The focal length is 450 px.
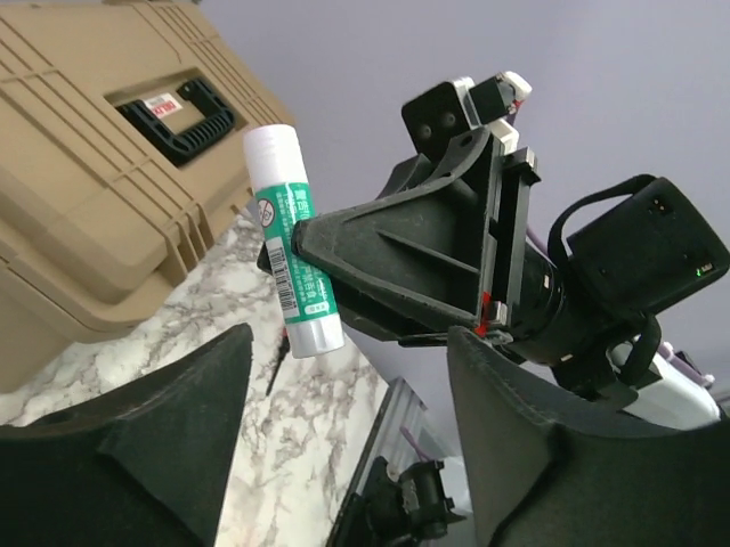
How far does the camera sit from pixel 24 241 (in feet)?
0.875

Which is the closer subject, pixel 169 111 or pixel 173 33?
pixel 169 111

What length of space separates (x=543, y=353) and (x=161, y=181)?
304 mm

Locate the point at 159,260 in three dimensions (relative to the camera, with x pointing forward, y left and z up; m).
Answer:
(0.317, 0.149, 0.013)

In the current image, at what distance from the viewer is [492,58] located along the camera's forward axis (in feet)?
2.106

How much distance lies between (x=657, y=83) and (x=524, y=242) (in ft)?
1.827

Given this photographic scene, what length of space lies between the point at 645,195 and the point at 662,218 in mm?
15

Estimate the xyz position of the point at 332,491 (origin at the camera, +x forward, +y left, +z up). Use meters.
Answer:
(0.618, 0.051, -0.296)

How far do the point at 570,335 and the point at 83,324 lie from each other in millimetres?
304

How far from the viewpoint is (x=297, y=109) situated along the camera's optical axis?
759 millimetres

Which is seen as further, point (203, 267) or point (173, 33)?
point (203, 267)

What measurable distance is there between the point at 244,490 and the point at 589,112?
0.676 metres

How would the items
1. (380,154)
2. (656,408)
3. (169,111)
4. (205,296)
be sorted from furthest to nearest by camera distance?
(380,154)
(205,296)
(169,111)
(656,408)

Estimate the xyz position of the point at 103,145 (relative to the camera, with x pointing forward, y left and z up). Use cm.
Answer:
(32.0, 19.2, 9.7)

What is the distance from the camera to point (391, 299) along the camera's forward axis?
0.166 meters

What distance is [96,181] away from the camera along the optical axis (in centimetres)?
30.1

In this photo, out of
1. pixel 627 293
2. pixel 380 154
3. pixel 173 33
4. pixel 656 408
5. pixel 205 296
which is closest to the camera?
pixel 627 293

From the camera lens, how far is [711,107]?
0.587 meters

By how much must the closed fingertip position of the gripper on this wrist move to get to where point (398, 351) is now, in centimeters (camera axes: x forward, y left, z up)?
(74.3, -6.6, -12.6)

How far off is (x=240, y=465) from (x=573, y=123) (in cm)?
64.4

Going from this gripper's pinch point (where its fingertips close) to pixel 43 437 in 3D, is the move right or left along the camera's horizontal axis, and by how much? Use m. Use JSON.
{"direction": "left", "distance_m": 0.034}

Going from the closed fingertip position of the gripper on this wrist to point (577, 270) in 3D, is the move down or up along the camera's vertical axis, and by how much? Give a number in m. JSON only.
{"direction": "up", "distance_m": 0.023}

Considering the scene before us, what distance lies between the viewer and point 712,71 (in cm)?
57.2

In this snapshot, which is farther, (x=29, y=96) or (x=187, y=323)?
(x=187, y=323)

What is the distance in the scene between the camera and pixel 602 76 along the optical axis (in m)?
0.609

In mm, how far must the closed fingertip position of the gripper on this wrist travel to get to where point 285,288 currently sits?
27

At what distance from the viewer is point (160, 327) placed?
1.775ft
